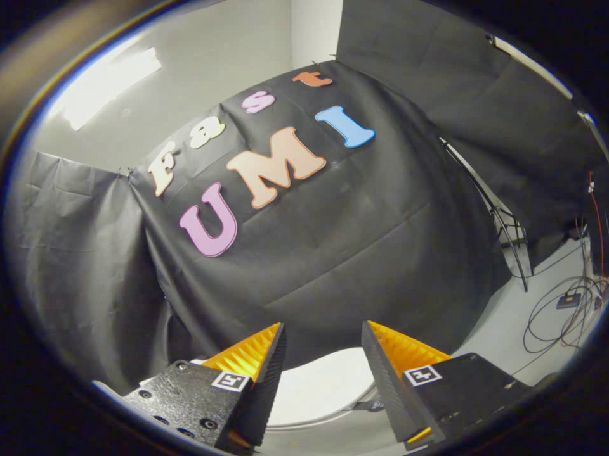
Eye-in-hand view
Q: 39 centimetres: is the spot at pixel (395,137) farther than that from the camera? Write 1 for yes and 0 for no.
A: 1
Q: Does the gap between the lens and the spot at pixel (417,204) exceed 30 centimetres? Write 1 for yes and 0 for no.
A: 1
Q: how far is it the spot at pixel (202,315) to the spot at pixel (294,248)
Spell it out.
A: Fifty centimetres
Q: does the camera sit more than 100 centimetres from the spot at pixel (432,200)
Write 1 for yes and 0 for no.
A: 0
